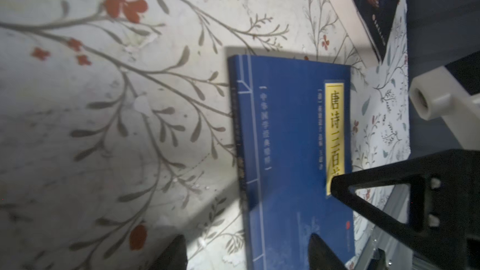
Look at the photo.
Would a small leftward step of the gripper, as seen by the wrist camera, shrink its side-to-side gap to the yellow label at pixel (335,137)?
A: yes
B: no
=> B
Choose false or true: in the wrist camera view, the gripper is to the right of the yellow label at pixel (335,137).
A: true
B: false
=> B
